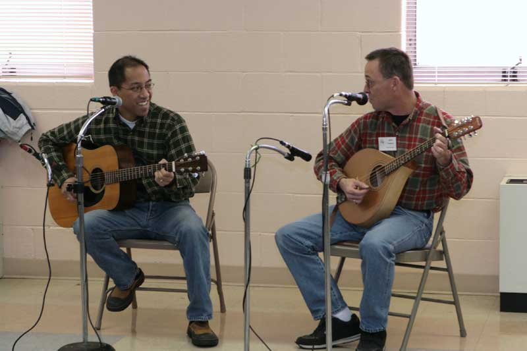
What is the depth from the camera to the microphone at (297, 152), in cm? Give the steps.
Edges: (279, 143), (311, 158)
Actual size parallel to the image plane ≈ 12.2 cm
Apparent size = sqrt((311 - 279)^2 + (158 - 143)^2) = 35 px
Focal length ≈ 1260 px
Distance = focal length * actual size / apparent size = 1260 * 12.2 / 35 = 439.2 cm
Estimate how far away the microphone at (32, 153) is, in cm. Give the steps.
Edges: (19, 143), (45, 163)
Actual size parallel to the image plane ≈ 12.5 cm
Apparent size = sqrt((45 - 19)^2 + (163 - 143)^2) = 33 px
Distance = focal length * actual size / apparent size = 1260 * 12.5 / 33 = 477.3 cm
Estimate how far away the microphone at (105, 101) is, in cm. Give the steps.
Edges: (89, 101), (122, 101)
Actual size parallel to the image plane ≈ 12.5 cm
Apparent size = 122 - 89 = 33 px
Distance = focal length * actual size / apparent size = 1260 * 12.5 / 33 = 477.3 cm
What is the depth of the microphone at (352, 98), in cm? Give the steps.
Edges: (337, 95), (367, 95)
Actual size parallel to the image plane ≈ 10.3 cm
Apparent size = 367 - 337 = 30 px
Distance = focal length * actual size / apparent size = 1260 * 10.3 / 30 = 432.6 cm
